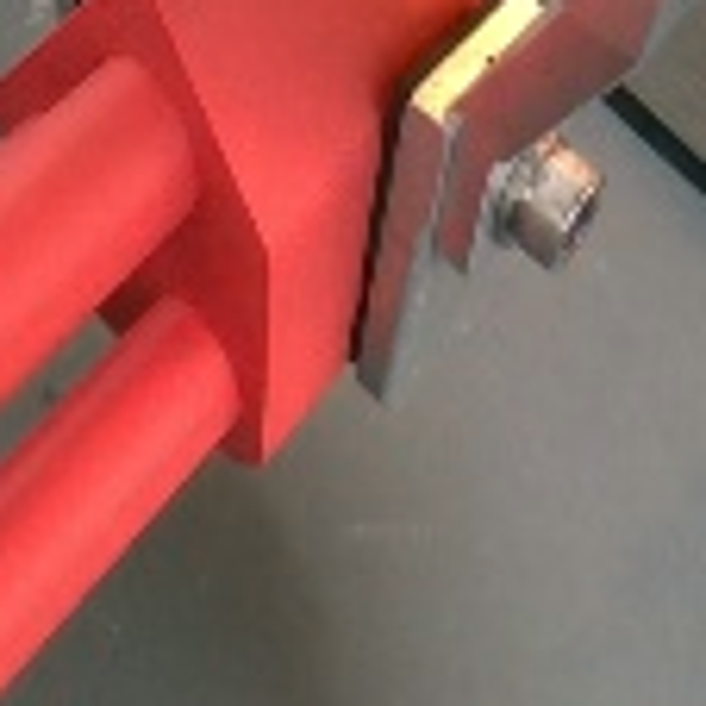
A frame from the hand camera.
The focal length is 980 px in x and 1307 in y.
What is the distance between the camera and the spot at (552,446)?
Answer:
Its depth is about 221 mm.
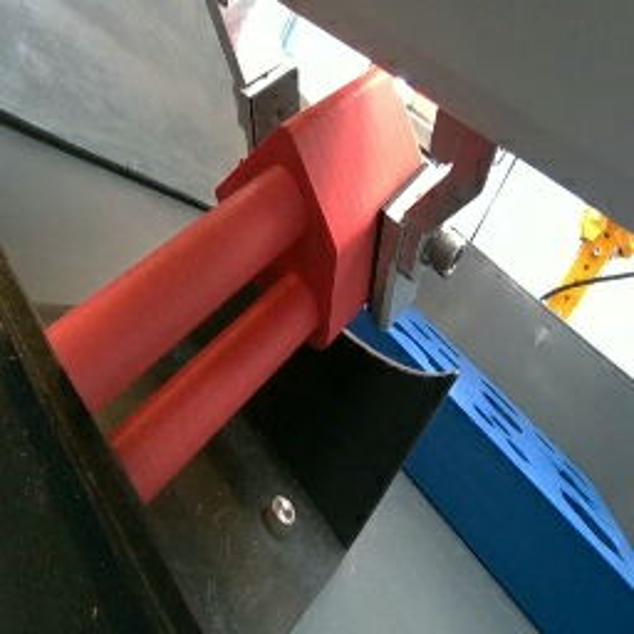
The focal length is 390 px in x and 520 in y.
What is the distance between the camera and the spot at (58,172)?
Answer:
Its depth is about 242 mm.
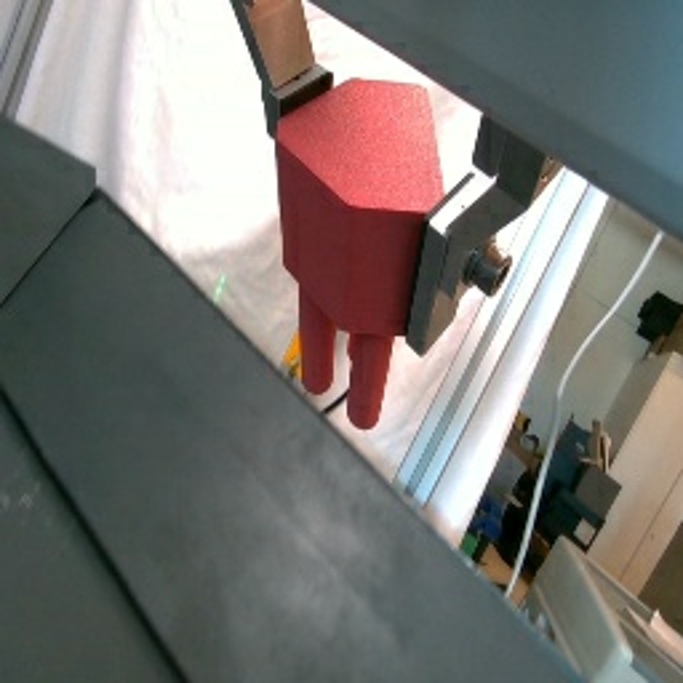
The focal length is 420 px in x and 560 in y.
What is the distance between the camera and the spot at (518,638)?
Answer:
Its depth is about 339 mm.
